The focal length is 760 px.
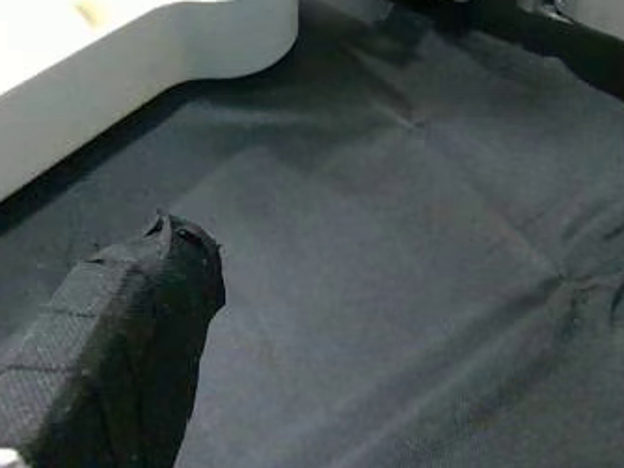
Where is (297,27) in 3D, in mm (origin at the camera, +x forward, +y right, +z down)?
(292, -5, -81)

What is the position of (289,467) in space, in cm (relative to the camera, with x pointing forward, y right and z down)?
(19.9, -0.5, 5.8)

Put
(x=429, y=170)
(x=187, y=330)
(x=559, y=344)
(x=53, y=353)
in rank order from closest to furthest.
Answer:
(x=53, y=353) → (x=187, y=330) → (x=559, y=344) → (x=429, y=170)

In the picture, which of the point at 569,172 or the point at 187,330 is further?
the point at 569,172

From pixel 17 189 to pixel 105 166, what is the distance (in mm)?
28

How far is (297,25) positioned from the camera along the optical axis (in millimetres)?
291

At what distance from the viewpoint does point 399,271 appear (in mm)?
235

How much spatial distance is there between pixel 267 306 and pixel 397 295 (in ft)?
0.127

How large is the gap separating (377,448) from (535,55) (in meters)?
0.161

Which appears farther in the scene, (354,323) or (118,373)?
(354,323)

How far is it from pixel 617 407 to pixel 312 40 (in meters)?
0.174

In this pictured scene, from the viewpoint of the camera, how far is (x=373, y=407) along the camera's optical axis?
20.7cm

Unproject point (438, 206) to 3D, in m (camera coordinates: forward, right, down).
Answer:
(0.250, 0.043, -0.009)

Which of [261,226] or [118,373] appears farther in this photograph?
[261,226]

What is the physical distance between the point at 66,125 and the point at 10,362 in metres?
0.199

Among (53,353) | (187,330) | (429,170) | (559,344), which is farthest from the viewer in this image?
(429,170)

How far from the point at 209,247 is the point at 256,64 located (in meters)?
0.194

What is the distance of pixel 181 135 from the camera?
0.887ft

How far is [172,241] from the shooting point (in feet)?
0.299

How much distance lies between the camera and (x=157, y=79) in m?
0.275

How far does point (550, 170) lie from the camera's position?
0.247m

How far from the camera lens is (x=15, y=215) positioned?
0.254 m

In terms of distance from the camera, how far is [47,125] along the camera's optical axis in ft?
0.828
